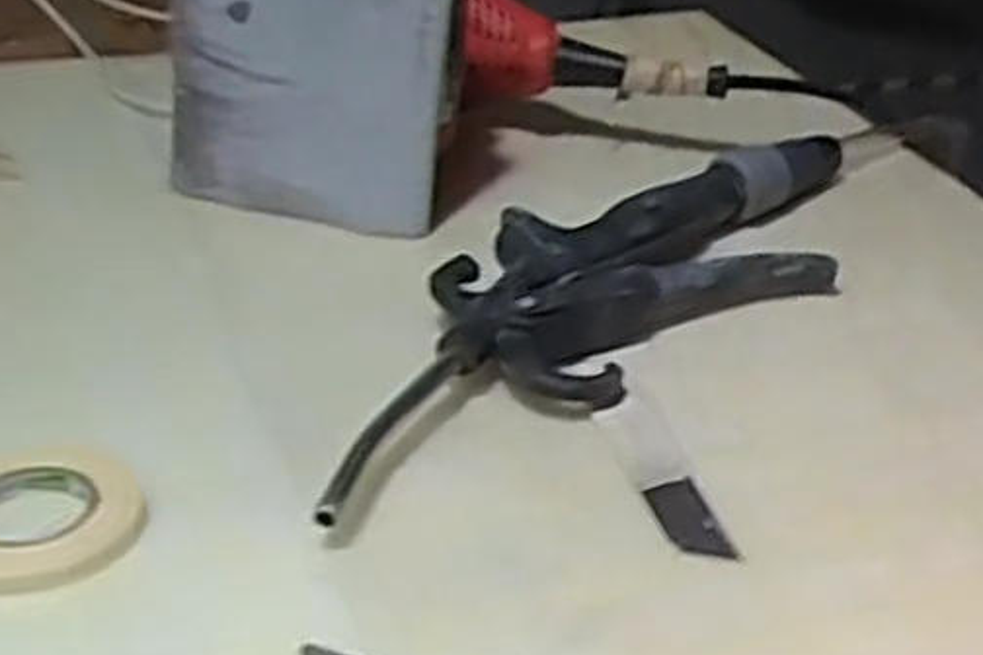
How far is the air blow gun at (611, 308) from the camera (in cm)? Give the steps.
Endpoints: (316, 506), (836, 288)
Physical size ≈ 20.2 cm
Size in the image = √((836 - 316)² + (506 - 288)²) = 564 px
Focal length ≈ 1350 px
Depth = focal length × physical size / size in the image = 1350 × 20.2 / 564 = 48.4 cm
